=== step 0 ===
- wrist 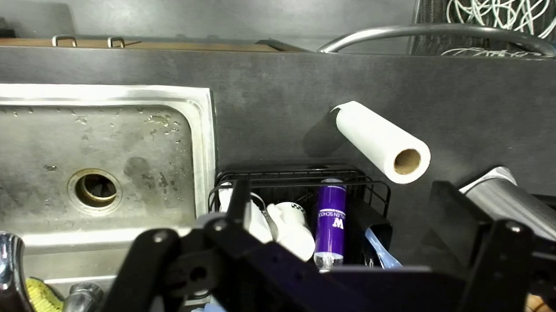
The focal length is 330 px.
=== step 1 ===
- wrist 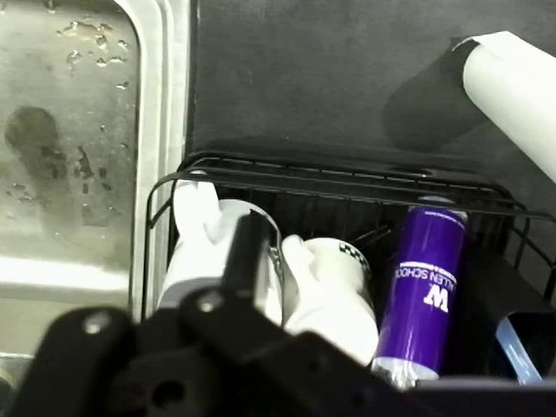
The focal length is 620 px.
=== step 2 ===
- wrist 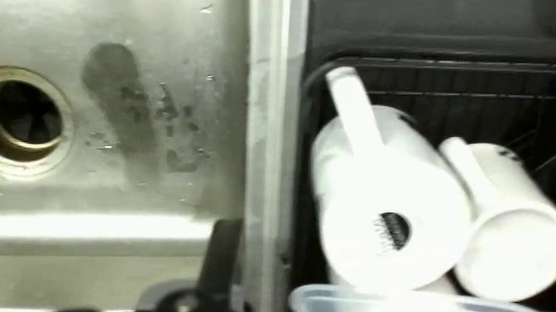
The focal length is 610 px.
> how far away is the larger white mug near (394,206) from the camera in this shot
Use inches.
12.9 inches
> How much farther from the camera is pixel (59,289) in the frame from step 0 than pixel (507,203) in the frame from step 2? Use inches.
11.9 inches
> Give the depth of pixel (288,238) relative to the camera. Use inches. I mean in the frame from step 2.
20.0 inches
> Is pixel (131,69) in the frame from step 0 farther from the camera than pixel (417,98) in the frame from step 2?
Yes
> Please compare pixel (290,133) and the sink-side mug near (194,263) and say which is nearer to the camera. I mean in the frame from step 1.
The sink-side mug near (194,263)
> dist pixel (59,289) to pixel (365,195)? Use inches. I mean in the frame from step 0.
25.1 inches
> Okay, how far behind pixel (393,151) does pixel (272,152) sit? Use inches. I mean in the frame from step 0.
7.3 inches
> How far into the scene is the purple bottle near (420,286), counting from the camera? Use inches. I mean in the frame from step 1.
17.2 inches
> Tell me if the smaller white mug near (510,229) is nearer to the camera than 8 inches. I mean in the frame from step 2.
No
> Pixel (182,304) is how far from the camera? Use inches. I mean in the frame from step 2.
4.4 inches
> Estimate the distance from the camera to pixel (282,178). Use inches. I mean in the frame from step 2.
19.1 inches
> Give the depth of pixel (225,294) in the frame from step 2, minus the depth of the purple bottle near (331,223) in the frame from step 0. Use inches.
-16.0 inches
